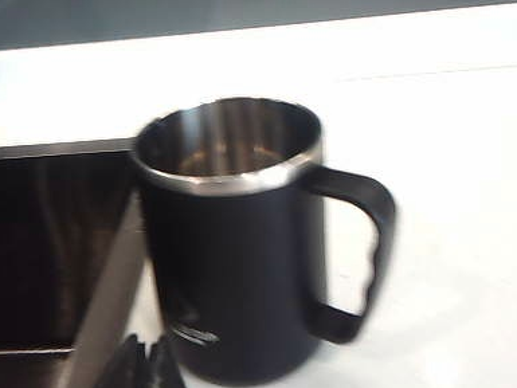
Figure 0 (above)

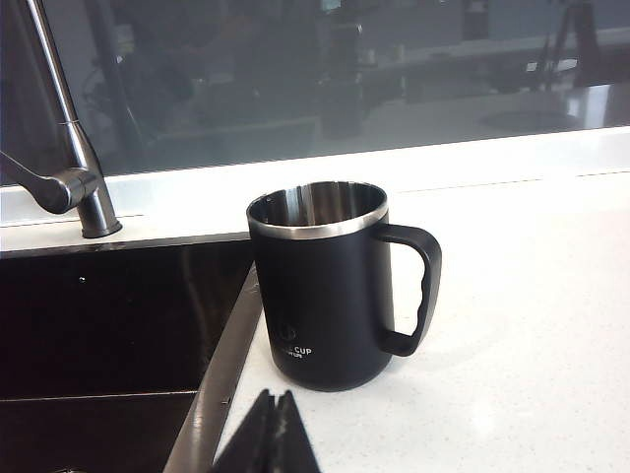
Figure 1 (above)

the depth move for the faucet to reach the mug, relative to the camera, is closer
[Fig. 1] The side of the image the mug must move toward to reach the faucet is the left.
